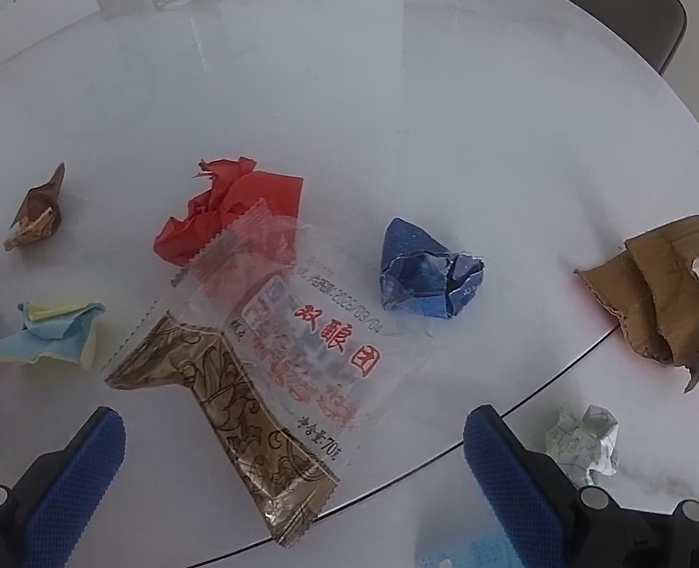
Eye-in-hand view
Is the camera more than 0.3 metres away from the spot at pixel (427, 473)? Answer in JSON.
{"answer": false}
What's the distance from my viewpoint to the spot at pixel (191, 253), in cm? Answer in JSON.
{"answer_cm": 17.6}
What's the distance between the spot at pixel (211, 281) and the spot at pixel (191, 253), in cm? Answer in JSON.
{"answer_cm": 4.0}
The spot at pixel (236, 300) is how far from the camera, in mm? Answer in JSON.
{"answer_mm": 140}
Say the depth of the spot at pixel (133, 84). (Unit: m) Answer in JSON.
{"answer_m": 0.302}
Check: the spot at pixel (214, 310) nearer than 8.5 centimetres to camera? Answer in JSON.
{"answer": false}
